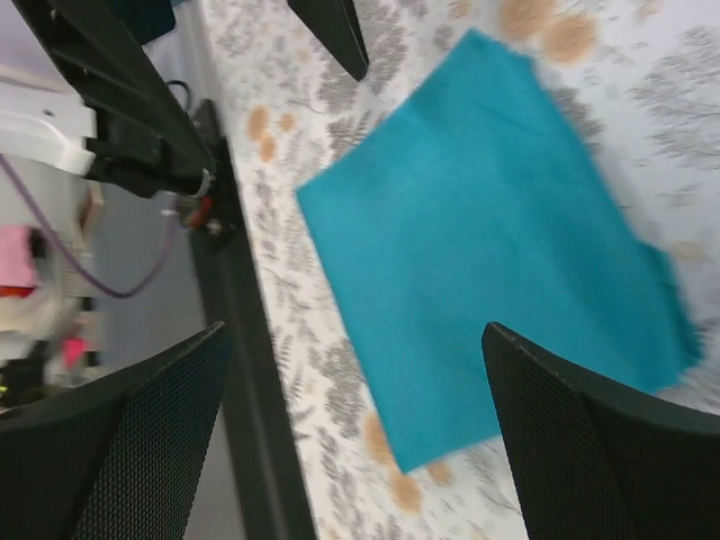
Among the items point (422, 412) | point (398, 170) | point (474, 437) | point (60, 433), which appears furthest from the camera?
point (398, 170)

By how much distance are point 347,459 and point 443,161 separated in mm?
257

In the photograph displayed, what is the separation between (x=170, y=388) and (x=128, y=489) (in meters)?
0.023

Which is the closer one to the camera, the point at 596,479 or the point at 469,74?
the point at 596,479

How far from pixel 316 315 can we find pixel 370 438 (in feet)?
0.390

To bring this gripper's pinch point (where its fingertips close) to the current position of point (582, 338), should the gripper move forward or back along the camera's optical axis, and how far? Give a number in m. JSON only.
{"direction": "forward", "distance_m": 0.089}

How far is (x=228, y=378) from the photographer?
1.665 feet

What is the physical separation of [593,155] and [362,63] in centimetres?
14.5

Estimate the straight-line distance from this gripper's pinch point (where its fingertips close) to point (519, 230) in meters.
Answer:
0.158

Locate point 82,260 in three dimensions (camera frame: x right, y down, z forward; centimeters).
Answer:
(-57.3, -3.0, 90.4)

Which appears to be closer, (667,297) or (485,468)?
(667,297)

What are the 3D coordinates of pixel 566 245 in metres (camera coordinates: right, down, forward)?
(0.115, -0.016, 0.245)

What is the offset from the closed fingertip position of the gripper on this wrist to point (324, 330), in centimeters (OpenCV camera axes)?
(-3.1, 3.1, 25.5)

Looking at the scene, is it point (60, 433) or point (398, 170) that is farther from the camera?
point (398, 170)

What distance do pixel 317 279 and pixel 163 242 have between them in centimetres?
34.1

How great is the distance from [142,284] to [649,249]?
0.666 metres

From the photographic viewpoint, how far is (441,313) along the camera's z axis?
301mm

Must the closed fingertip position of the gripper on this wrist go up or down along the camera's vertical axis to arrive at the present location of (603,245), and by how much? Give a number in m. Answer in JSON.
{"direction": "up", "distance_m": 0.035}

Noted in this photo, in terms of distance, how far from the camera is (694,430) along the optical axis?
0.063 m

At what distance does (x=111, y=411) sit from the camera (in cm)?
7.9

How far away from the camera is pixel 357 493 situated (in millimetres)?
369

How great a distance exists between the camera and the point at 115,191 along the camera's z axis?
79.1cm

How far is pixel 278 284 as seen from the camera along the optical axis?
45.3 centimetres

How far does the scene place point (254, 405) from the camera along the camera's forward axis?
47.1cm

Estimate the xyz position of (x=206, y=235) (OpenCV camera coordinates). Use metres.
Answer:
(-0.193, -0.049, 0.552)

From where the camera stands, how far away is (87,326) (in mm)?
840

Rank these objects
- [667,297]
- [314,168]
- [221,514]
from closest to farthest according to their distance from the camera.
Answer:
[667,297], [314,168], [221,514]
